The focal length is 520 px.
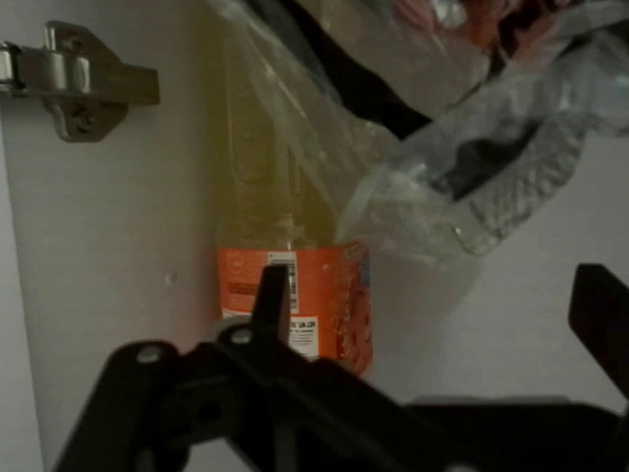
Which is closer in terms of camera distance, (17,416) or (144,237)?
(17,416)

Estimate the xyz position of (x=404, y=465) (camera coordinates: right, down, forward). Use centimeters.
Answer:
(1.2, 3.1, 7.1)

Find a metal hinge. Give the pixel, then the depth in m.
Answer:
[83,80], 0.212 m

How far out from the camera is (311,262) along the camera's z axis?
0.875 ft

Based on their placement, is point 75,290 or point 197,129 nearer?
point 75,290

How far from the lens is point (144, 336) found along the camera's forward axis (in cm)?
27.7

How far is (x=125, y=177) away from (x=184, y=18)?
9.0 cm

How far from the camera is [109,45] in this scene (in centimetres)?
24.0

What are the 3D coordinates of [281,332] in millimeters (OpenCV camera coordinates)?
(-8, 25, 135)

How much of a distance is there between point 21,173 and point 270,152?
0.354ft

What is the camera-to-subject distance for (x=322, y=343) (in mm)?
275

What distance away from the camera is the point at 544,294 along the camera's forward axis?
387mm

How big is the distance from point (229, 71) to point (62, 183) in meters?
0.10

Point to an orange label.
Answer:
(293,284)

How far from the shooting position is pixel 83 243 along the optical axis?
9.48 inches

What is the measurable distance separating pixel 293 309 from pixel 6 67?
160 mm

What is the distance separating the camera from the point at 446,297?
1.373ft

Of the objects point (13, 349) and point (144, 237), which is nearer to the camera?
point (13, 349)

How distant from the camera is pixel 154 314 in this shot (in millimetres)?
281
